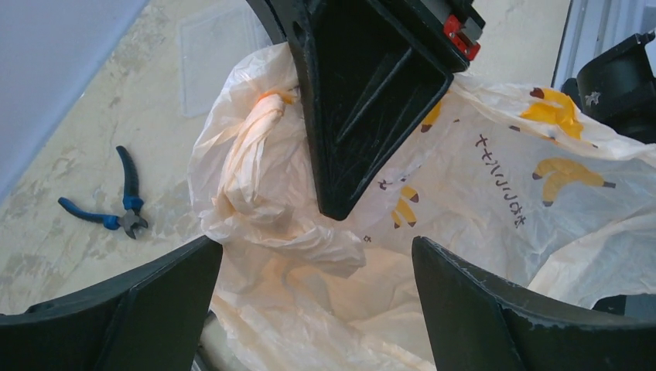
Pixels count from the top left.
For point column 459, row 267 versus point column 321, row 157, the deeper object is point column 321, row 157.
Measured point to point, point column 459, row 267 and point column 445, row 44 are 8.2 centimeters apart.
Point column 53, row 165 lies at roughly 51.4 centimeters from the camera.
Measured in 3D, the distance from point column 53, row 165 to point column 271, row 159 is 56.2 centimeters.
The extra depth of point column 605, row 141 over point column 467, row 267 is 7.0 centimeters.
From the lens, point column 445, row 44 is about 12.4 centimeters away.
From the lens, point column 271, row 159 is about 13.3 centimeters away.
